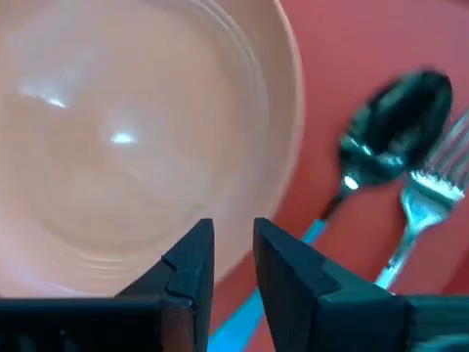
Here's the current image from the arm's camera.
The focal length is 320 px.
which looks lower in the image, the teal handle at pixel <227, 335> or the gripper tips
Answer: the teal handle at pixel <227, 335>
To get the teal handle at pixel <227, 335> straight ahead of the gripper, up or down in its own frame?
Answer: down
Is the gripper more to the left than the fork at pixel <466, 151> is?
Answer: yes
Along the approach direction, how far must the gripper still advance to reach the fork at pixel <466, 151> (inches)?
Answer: around 2.5 in
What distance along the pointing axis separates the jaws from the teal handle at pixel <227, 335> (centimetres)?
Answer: around 4.7 cm
